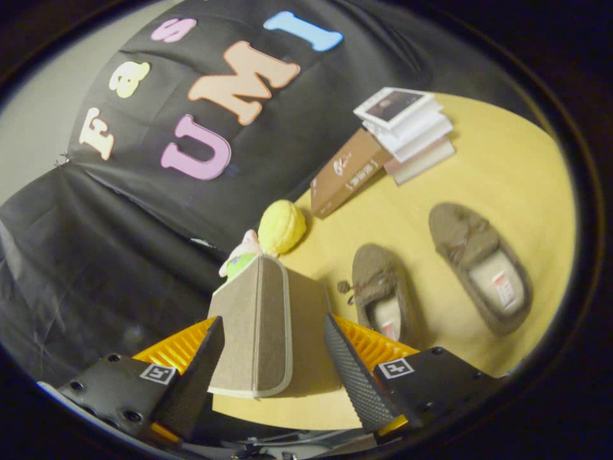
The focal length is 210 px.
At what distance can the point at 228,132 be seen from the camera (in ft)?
2.460

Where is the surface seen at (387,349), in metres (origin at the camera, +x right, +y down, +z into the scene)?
(0.047, 0.072, 0.089)

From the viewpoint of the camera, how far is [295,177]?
3.042ft

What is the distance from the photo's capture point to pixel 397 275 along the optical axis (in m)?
0.246

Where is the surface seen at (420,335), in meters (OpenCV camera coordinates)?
(0.168, 0.163, 0.227)

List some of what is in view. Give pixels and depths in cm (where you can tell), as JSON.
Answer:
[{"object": "storage box", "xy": [254, 322], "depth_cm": 22.7}, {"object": "brown book", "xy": [348, 172], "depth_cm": 50.6}, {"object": "worktop", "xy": [500, 160]}]

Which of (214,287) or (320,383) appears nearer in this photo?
(320,383)

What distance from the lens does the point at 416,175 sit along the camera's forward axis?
1.315ft

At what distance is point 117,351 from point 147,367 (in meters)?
0.896

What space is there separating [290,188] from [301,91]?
518 millimetres

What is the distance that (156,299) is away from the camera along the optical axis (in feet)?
2.423

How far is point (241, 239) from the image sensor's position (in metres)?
1.151

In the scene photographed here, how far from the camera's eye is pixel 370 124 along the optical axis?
0.524 metres

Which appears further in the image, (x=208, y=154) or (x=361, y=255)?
(x=208, y=154)

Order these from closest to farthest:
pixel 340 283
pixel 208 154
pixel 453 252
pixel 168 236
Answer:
1. pixel 453 252
2. pixel 340 283
3. pixel 208 154
4. pixel 168 236

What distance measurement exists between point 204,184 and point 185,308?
71.2 centimetres

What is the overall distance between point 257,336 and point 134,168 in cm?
112.6

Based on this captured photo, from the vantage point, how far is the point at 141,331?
0.581 metres
